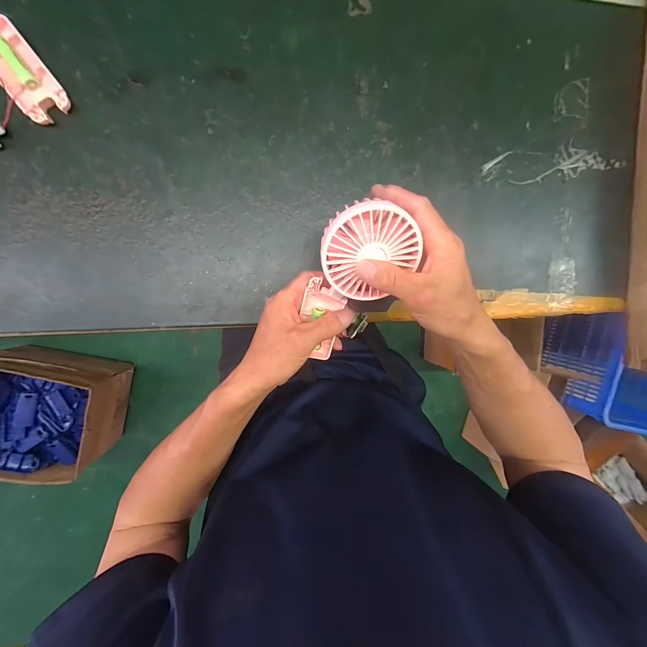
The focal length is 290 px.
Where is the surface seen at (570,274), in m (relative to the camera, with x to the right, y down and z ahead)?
(0.346, -0.068, 0.408)

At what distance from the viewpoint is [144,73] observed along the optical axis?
31.6 centimetres

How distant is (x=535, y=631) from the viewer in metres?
0.171

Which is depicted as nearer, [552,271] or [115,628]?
[115,628]

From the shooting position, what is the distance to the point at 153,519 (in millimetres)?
308

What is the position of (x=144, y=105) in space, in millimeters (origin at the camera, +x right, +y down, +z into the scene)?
(-194, -237, 318)

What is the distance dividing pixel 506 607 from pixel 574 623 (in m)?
0.041

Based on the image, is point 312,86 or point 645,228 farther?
point 645,228

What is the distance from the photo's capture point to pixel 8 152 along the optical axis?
304 mm

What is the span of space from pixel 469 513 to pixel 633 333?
0.395 meters

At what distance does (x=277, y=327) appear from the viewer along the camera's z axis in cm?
28.0

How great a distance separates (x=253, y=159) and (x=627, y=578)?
19.65 inches

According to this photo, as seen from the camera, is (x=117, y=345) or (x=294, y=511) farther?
(x=117, y=345)

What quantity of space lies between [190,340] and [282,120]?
0.878m

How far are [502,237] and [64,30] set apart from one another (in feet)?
1.796

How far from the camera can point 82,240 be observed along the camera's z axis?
0.319 m

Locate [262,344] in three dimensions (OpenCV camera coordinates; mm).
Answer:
(-59, 20, 281)

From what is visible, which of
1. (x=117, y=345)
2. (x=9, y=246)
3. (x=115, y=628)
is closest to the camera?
(x=115, y=628)

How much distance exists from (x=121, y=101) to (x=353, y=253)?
30.9 centimetres

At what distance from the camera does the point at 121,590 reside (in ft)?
0.800

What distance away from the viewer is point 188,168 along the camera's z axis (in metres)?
0.328

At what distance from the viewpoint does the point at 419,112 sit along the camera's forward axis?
1.168 ft

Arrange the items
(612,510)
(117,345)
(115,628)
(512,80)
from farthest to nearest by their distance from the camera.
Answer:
(117,345) → (512,80) → (612,510) → (115,628)
